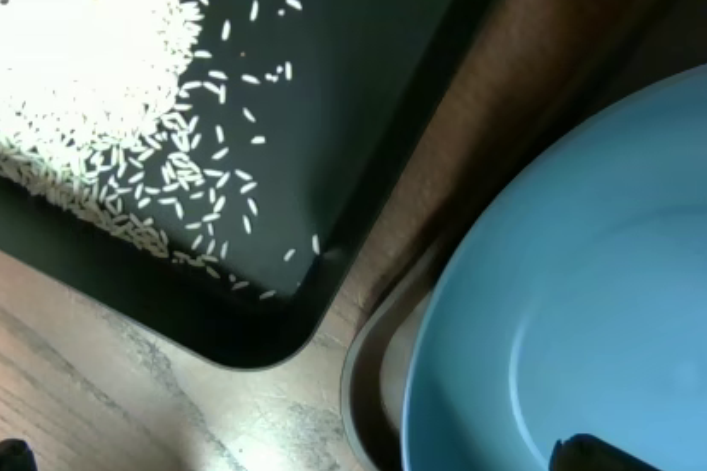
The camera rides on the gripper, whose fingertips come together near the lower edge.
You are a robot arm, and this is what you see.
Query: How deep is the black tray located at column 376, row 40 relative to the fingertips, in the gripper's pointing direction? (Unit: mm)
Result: roughly 129mm
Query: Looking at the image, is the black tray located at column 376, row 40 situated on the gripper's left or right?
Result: right
